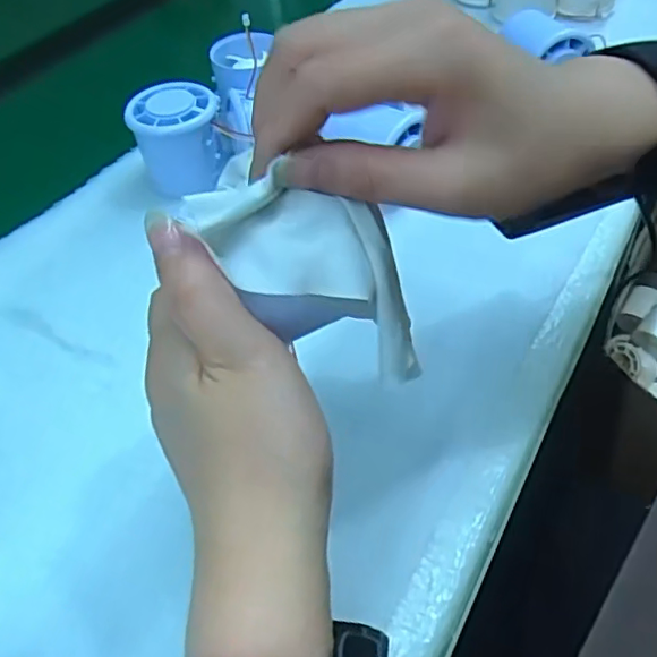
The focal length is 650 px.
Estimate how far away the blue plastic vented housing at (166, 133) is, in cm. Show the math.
Opposite edges: (172, 82), (172, 198)
True size ≈ 7.6 cm
Apparent size = 198 - 82 = 116 px
Depth = focal length * true size / apparent size = 650 * 7.6 / 116 = 42.6 cm
